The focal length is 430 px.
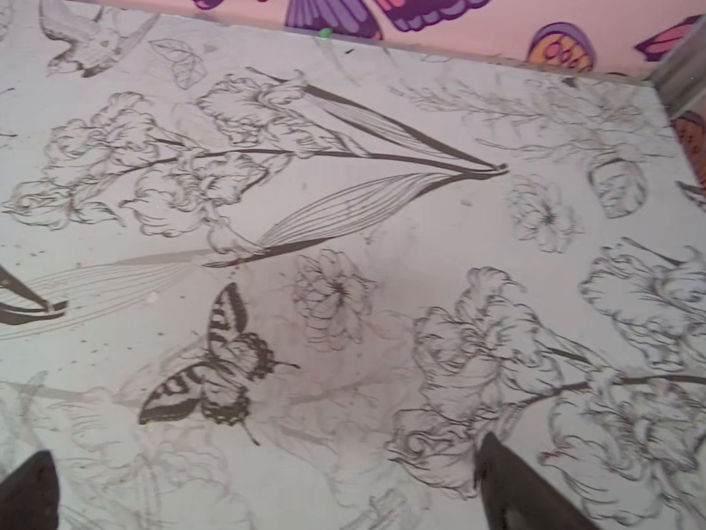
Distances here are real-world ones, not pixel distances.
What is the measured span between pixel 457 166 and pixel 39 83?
0.342 m

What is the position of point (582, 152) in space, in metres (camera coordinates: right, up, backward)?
(0.184, 0.089, -0.395)

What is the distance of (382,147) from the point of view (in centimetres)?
34.8

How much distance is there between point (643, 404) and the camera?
1.002 ft

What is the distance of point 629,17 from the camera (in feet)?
1.445

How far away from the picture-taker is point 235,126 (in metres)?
0.322

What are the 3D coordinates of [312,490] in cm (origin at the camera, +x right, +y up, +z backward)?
(-2.4, -10.9, -23.3)

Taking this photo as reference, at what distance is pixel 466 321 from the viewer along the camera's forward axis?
300 mm

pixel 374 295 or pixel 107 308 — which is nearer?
pixel 107 308

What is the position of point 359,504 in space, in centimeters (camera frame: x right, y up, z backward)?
(0.0, -11.6, -23.7)

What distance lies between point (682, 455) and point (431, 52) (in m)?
0.349

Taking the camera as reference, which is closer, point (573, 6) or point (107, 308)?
point (107, 308)

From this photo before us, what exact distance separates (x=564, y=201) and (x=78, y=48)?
0.415m

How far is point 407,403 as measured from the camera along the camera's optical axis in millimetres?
266

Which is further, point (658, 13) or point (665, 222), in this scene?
point (658, 13)

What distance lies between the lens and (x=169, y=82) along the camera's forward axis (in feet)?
1.070

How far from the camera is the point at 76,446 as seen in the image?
208 mm

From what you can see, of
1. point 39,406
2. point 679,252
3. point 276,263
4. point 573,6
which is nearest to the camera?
point 39,406

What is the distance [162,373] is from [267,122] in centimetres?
19.7

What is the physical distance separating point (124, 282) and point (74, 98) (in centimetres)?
16.2

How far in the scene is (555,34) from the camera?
44.9 centimetres

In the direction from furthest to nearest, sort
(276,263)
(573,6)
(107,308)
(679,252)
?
(573,6) > (679,252) > (276,263) > (107,308)

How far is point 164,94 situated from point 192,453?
0.835 feet
